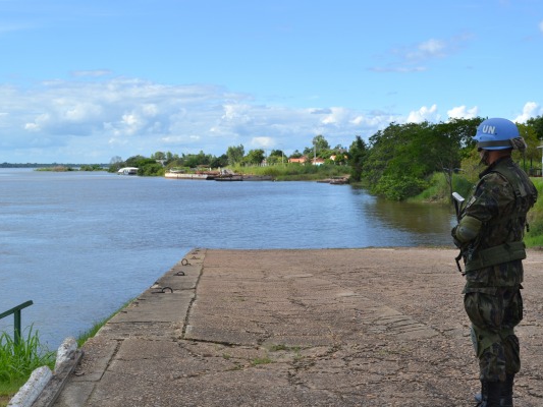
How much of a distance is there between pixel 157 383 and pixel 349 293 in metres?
5.13

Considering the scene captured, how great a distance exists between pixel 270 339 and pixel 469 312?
2.95 metres

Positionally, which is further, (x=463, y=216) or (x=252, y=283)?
(x=252, y=283)

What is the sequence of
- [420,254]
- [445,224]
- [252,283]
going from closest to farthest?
[252,283]
[420,254]
[445,224]

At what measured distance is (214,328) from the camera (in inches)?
288

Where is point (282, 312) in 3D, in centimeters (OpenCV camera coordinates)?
(14, 134, 837)

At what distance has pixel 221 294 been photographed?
1004 centimetres

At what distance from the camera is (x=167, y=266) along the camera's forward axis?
20.9 meters

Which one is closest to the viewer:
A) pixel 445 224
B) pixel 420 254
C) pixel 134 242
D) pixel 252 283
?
pixel 252 283

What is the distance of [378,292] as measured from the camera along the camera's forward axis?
1006 centimetres

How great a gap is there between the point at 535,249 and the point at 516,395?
15.2 metres

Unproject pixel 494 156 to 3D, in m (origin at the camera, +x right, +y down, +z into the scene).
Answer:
(1.38, -0.29, 4.22)

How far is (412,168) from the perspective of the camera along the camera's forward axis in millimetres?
60732

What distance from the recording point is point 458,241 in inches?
162

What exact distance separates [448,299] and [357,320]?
1854mm

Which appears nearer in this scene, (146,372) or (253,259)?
(146,372)

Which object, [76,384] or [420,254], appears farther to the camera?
[420,254]

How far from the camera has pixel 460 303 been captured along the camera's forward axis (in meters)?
8.61

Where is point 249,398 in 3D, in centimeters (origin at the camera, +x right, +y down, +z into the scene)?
(-16, 139, 489)

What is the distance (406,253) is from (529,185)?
15.1 metres

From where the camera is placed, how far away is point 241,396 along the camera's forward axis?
4.93m

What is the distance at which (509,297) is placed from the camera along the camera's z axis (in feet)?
13.6

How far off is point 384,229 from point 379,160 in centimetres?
4549
